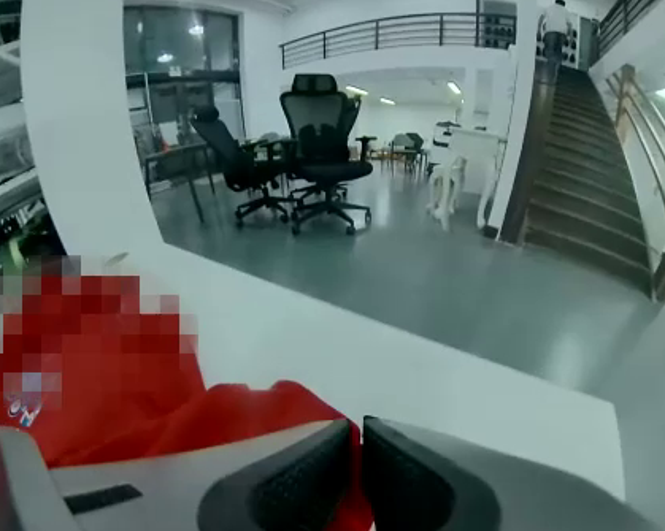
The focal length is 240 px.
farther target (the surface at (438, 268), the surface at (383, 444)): the surface at (438, 268)
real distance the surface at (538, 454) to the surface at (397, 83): 590.0 centimetres
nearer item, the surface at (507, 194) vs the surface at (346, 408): the surface at (346, 408)
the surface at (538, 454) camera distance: 8.5 centimetres
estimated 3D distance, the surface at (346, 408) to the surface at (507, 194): 192.1 centimetres
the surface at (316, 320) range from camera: 21.4 centimetres
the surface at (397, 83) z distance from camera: 434.2 centimetres
